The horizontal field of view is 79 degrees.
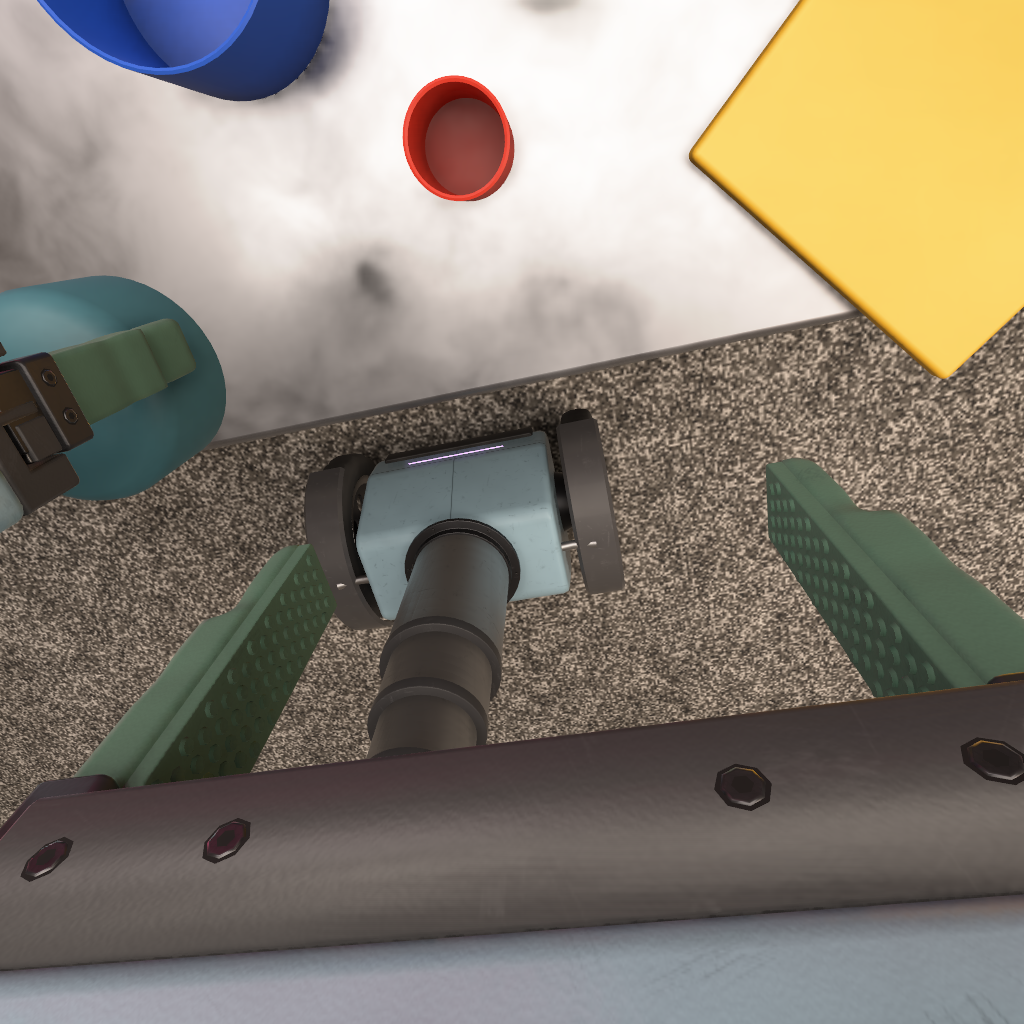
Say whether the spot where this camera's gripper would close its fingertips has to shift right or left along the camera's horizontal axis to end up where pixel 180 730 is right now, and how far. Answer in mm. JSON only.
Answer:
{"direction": "left", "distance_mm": 60}

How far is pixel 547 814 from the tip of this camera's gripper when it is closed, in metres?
0.098

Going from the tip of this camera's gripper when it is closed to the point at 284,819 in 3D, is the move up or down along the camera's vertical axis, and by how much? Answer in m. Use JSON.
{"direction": "down", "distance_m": 0.024}

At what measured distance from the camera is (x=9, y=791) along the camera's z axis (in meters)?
1.930

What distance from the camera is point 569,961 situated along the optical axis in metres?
0.044

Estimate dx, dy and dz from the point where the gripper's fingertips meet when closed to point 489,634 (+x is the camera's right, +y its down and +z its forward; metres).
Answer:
(-0.036, 0.156, 0.663)

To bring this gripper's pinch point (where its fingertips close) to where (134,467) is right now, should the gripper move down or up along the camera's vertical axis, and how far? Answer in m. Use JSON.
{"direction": "up", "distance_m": 0.025}

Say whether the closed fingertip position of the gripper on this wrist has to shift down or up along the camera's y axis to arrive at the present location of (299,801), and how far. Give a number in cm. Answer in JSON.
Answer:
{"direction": "down", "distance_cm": 2.3}

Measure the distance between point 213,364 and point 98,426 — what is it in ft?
0.181

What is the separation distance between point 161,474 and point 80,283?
78mm

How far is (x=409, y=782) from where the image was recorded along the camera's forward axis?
0.063 metres

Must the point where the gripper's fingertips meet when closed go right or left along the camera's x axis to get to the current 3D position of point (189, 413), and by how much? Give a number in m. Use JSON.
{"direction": "left", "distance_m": 0.138}

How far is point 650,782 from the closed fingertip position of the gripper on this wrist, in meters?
0.097

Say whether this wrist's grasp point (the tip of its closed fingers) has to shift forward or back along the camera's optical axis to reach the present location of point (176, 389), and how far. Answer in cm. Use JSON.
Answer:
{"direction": "forward", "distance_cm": 8.9}

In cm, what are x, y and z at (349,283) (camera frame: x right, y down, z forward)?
(-11.5, -16.2, 43.5)

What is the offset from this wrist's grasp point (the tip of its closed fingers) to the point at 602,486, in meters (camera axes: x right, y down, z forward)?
(0.143, -0.049, 0.852)

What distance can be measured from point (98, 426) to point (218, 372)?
5.6cm

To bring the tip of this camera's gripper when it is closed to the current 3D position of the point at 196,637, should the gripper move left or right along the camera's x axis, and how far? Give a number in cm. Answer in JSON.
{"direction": "left", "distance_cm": 7.0}

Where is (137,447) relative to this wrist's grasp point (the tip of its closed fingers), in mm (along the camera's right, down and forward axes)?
(-151, -32, 86)

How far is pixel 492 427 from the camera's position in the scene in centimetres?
131.8
